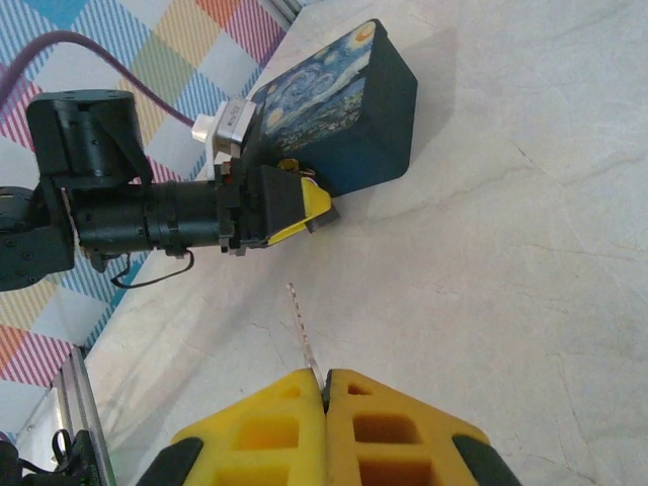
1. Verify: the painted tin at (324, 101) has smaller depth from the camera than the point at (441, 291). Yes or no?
no
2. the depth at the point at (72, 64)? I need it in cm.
59.3 centimeters
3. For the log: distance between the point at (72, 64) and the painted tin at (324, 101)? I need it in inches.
18.8 inches
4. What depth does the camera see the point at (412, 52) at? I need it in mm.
421 millimeters
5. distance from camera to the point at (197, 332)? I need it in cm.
45.1 centimeters
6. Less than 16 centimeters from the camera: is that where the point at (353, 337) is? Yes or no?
no
